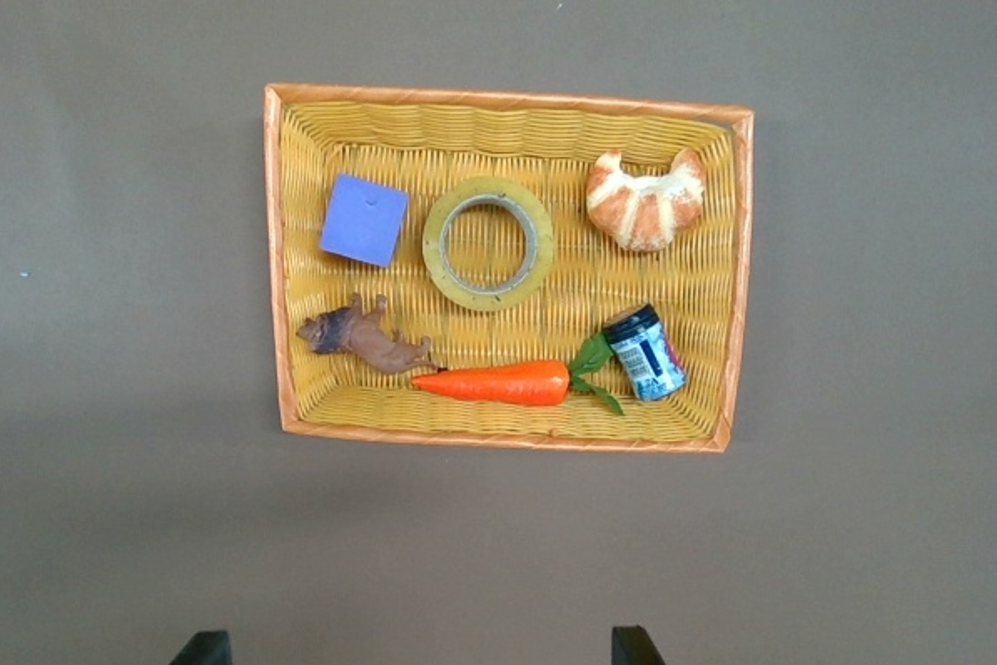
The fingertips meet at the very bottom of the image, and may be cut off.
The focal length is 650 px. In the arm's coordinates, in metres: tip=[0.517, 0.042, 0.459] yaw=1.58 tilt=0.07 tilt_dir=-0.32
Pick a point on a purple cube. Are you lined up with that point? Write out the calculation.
Purple cube: pixel (364, 218)
Going straight down, the gripper lands at: (460, 383)
Gap right in the picture ~ -0.073 m
Gap up in the picture ~ 0.143 m
Picture right, in the arm's axes = (cos(yaw), sin(yaw)) = (cos(1.58), sin(1.58)) = (-0.009, 1.000)
Picture up, in the arm's axes = (-sin(yaw), cos(yaw)) = (-1.000, -0.009)
Move = gap right * picture right + gap up * picture up = -0.073 * (-0.009, 1.000) + 0.143 * (-1.000, -0.009) = (-0.142, -0.074) m
Target = tip + move = (0.517, 0.042) + (-0.142, -0.074) = (0.375, -0.032) m
Distance to move = sqrt((-0.142)**2 + (-0.074)**2) = 0.160 m
Lined up (within 0.02 m)? 0.160 >= 0.02, so no
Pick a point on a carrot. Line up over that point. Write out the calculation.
Carrot: pixel (538, 383)
Going straight down, the gripper lands at: (460, 383)
Gap right in the picture ~ 0.071 m
Gap up in the picture ~ -0.001 m
Picture right, in the arm's axes = (cos(yaw), sin(yaw)) = (cos(1.58), sin(1.58)) = (-0.009, 1.000)
Picture up, in the arm's axes = (-sin(yaw), cos(yaw)) = (-1.000, -0.009)
Move = gap right * picture right + gap up * picture up = 0.071 * (-0.009, 1.000) + (-0.001) * (-1.000, -0.009) = (0.000, 0.071) m
Target = tip + move = (0.517, 0.042) + (0.000, 0.071) = (0.517, 0.113) m
Distance to move = sqrt(0.000**2 + 0.071**2) = 0.071 m
Lined up before moving (within 0.02 m)? 0.071 >= 0.02, so no
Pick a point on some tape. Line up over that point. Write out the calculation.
Tape: pixel (483, 191)
Going straight down, the gripper lands at: (460, 383)
Gap right in the picture ~ 0.024 m
Gap up in the picture ~ 0.165 m
Picture right, in the arm's axes = (cos(yaw), sin(yaw)) = (cos(1.58), sin(1.58)) = (-0.009, 1.000)
Picture up, in the arm's axes = (-sin(yaw), cos(yaw)) = (-1.000, -0.009)
Move = gap right * picture right + gap up * picture up = 0.024 * (-0.009, 1.000) + 0.165 * (-1.000, -0.009) = (-0.165, 0.023) m
Target = tip + move = (0.517, 0.042) + (-0.165, 0.023) = (0.352, 0.065) m
Distance to move = sqrt((-0.165)**2 + 0.023**2) = 0.167 m
Lined up before moving (within 0.02 m)? 0.167 >= 0.02, so no
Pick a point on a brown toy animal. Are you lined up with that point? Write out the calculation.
Brown toy animal: pixel (341, 329)
Going straight down, the gripper lands at: (460, 383)
Gap right in the picture ~ -0.099 m
Gap up in the picture ~ 0.052 m
Picture right, in the arm's axes = (cos(yaw), sin(yaw)) = (cos(1.58), sin(1.58)) = (-0.009, 1.000)
Picture up, in the arm's axes = (-sin(yaw), cos(yaw)) = (-1.000, -0.009)
Move = gap right * picture right + gap up * picture up = -0.099 * (-0.009, 1.000) + 0.052 * (-1.000, -0.009) = (-0.051, -0.099) m
Target = tip + move = (0.517, 0.042) + (-0.051, -0.099) = (0.466, -0.057) m
Distance to move = sqrt((-0.051)**2 + (-0.099)**2) = 0.111 m
Lined up (within 0.02 m)? 0.111 >= 0.02, so no
